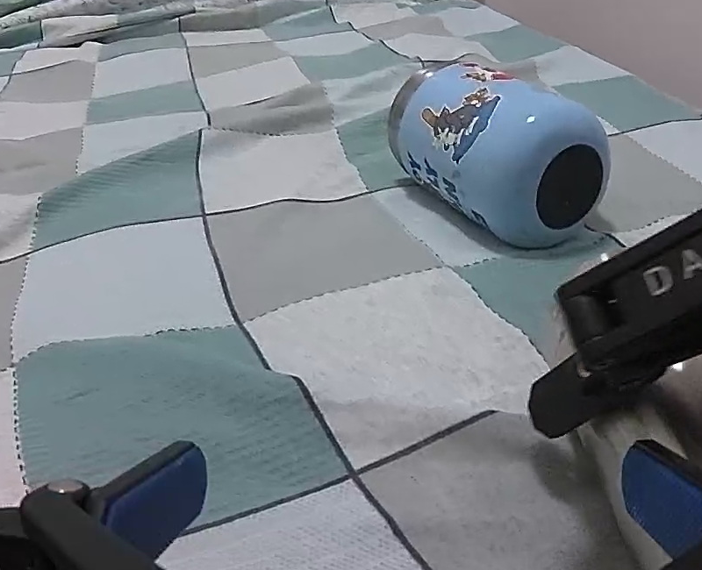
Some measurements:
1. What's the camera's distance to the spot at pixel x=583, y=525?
7.3 in
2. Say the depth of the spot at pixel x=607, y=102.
19.7 in
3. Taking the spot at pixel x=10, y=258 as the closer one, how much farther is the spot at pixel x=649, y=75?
52.9 in
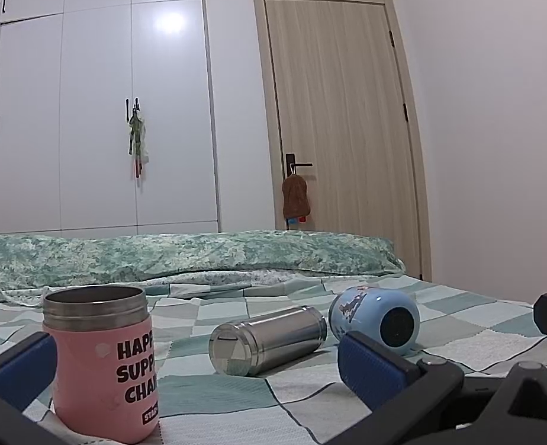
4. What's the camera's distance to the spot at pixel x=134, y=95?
91.5 in
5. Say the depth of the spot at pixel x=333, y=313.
22.6 in
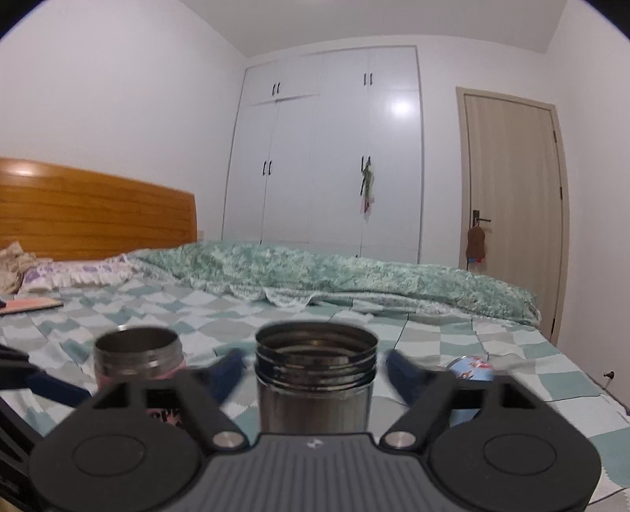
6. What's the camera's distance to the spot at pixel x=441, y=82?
72.4 in
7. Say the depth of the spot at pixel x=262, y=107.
94.4 in
